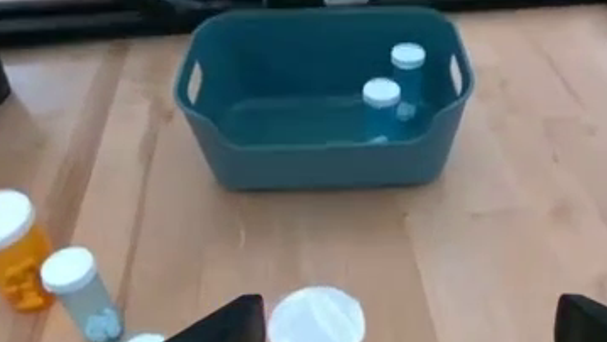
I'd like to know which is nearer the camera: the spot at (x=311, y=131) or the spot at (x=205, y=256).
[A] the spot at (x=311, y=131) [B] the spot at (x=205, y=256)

[B] the spot at (x=205, y=256)

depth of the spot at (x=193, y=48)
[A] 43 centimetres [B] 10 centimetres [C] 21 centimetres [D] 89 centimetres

[A] 43 centimetres

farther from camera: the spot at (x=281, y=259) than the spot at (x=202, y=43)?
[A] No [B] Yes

[A] No

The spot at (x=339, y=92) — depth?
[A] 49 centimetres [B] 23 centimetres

[A] 49 centimetres

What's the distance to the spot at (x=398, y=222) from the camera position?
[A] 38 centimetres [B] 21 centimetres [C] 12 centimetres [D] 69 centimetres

[A] 38 centimetres

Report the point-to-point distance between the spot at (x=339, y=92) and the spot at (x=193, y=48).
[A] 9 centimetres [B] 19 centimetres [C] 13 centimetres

[C] 13 centimetres

